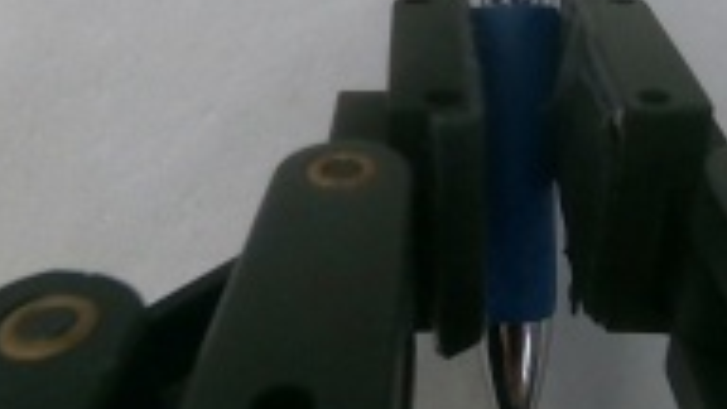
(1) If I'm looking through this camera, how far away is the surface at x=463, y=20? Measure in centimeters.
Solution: 9.5
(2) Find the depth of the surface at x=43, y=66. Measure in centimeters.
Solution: 12.5
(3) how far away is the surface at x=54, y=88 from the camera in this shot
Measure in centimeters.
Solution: 12.5
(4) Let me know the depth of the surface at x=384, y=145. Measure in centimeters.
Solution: 8.7
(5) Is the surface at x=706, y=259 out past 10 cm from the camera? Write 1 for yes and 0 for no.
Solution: 0
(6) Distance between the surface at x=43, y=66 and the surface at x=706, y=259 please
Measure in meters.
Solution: 0.097
